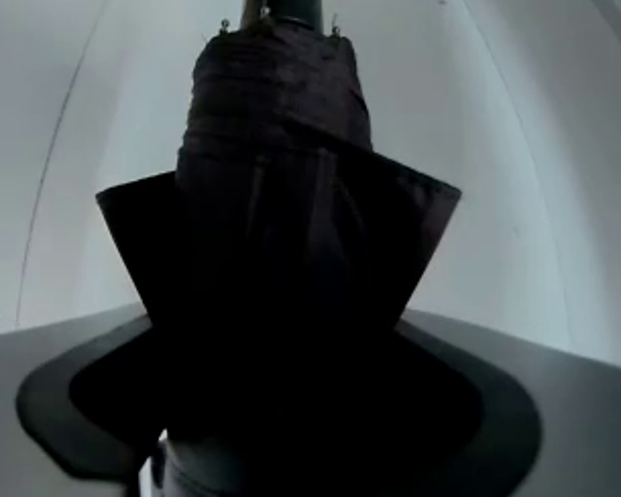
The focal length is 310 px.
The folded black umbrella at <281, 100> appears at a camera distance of 7 centimetres.
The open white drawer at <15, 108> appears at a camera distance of 12 centimetres.
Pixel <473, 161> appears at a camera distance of 15 centimetres.
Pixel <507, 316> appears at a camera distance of 15 centimetres.
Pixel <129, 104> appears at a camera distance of 16 centimetres.
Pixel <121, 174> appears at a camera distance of 15 centimetres.
